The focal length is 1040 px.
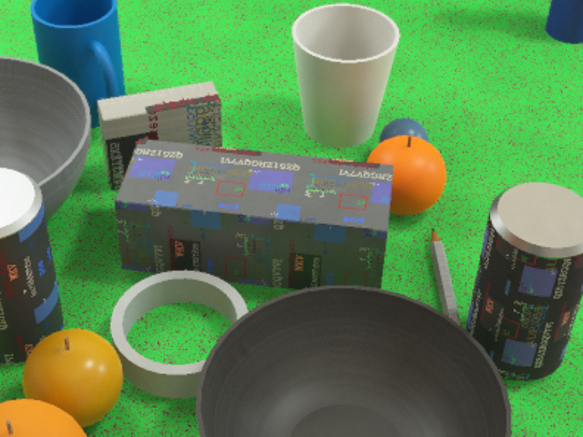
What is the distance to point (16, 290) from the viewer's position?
2.107 ft

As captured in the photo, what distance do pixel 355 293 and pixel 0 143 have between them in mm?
337

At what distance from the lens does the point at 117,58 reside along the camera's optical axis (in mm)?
856

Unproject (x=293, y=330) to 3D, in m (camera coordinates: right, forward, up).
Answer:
(0.001, 0.674, -0.072)

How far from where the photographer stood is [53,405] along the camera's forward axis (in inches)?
24.40

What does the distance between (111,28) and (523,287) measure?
1.306ft

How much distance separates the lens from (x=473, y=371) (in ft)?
2.109

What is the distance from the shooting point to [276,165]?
74.3cm

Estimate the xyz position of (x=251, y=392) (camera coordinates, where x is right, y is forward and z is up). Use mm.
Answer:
(-25, 654, -108)

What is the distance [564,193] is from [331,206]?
0.155m

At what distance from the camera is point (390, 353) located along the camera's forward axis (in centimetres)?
67.7

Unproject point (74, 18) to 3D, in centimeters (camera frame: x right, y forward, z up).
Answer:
(-18.5, 87.7, 17.1)

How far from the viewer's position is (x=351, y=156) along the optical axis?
0.858 meters

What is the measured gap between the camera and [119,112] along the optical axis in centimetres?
77.8

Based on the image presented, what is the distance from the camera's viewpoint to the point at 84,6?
0.870m
